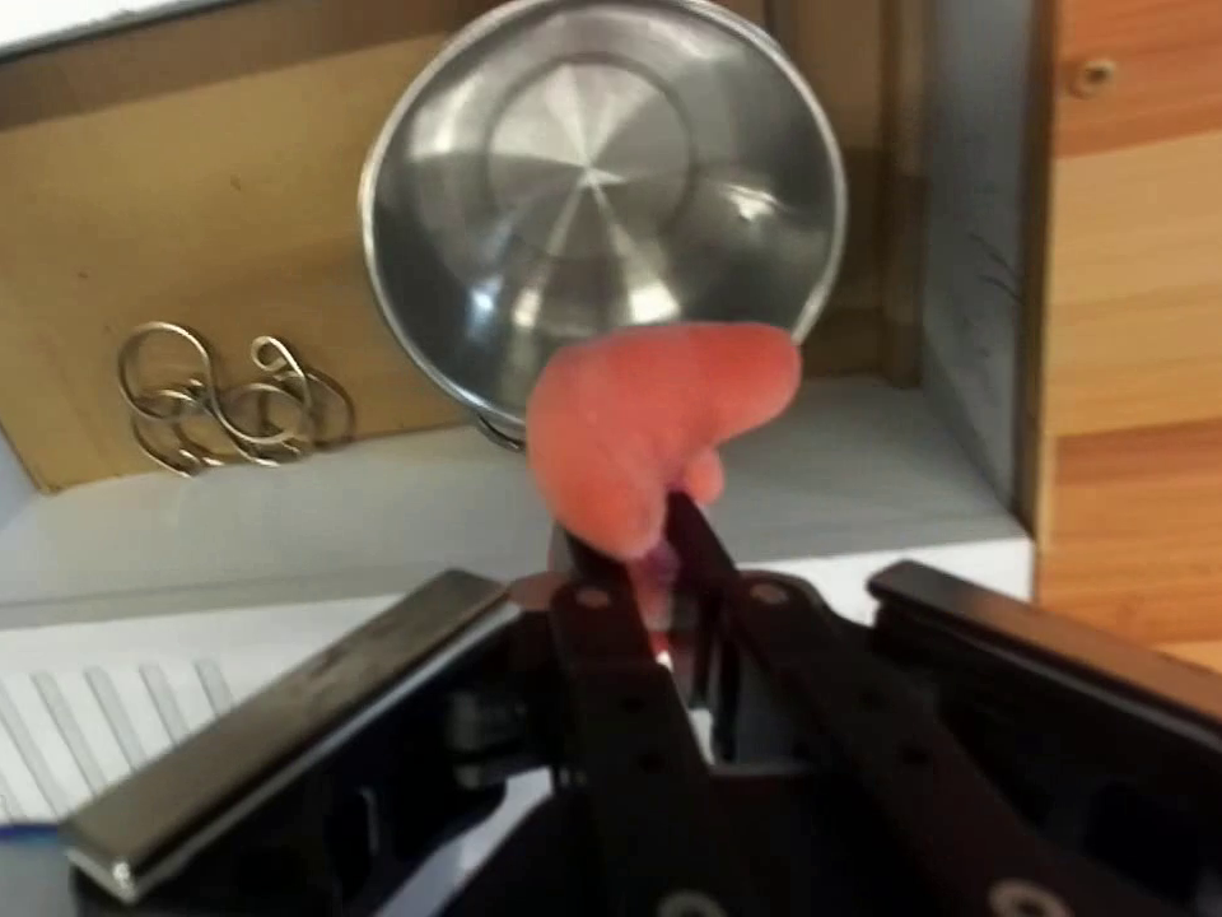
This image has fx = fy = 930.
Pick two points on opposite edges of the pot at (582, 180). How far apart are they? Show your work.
Real size ≈ 11.7 cm
Edge pixels: (369, 280), (823, 109)
Size in the image = √((823 - 369)² + (280 - 109)²) = 485 px
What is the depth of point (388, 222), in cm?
24.7
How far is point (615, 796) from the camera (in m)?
0.081
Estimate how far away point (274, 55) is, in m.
0.272
